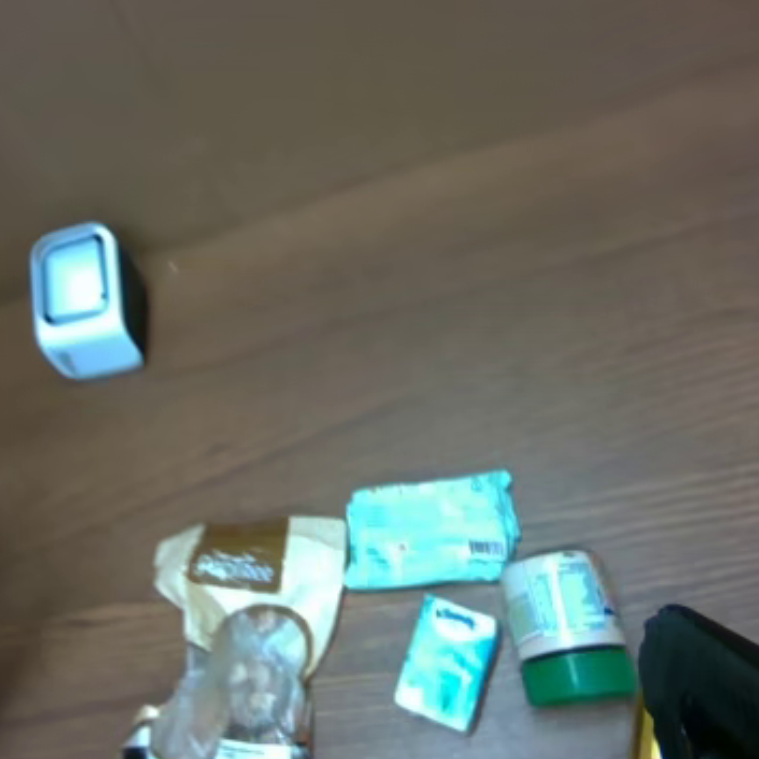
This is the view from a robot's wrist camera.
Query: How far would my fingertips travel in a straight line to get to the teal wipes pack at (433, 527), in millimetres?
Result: Straight-line range from the fingertips to the teal wipes pack at (433, 527): 423 mm.
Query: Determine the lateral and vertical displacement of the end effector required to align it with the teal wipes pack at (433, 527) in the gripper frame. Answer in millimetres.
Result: In the gripper's own frame, pointing the fingers straight at the teal wipes pack at (433, 527) calls for a shift of 86 mm right and 232 mm down.
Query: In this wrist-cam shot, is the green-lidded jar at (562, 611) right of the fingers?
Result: yes
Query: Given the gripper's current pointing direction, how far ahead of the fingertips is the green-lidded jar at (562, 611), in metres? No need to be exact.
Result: Ignoring sideways offset, the green-lidded jar at (562, 611) is ahead of the fingertips along the tool axis by 0.25 m.
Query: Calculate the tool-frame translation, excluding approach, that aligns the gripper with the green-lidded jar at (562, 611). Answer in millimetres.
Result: Aligning the claw with the green-lidded jar at (562, 611) in the tool frame takes 148 mm right and 223 mm down.
